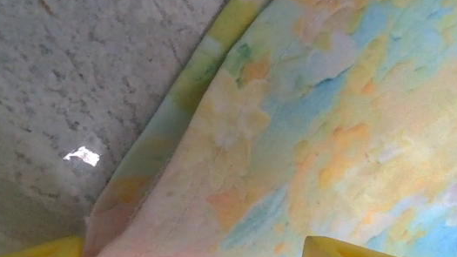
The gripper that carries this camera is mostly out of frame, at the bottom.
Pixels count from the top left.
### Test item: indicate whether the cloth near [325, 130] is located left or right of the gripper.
right

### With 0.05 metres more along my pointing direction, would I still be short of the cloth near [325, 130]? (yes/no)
No.

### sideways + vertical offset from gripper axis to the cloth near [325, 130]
Right: 0.040 metres and up: 0.024 metres.

